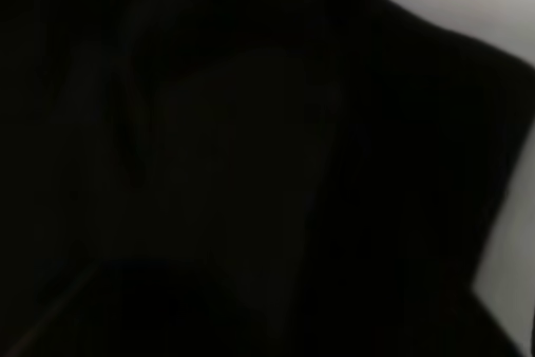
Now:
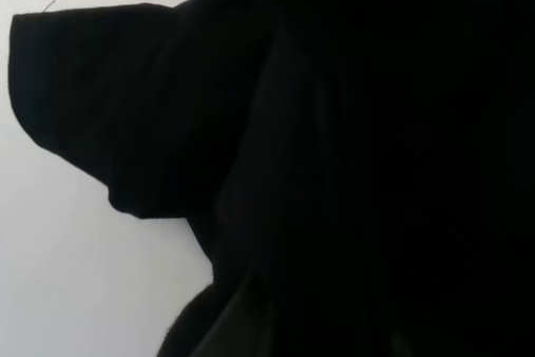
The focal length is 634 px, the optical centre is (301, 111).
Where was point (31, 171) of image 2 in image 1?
out of view
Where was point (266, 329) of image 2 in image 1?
on the gripper
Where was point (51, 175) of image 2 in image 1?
out of view
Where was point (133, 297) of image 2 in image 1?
out of view
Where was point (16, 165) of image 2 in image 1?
out of view
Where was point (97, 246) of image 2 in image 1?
out of view
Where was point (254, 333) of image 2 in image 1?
on the gripper
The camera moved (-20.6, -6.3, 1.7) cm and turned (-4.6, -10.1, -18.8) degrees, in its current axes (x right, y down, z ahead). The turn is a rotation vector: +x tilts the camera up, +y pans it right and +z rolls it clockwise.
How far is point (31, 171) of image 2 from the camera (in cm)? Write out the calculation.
Same point in image 1: out of view, so can't triangulate
Depth by eye ~ 25.3 cm
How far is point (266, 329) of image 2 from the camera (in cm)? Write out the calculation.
Same point in image 1: it moves with the camera, so can't triangulate
Depth by eye ~ 8.9 cm
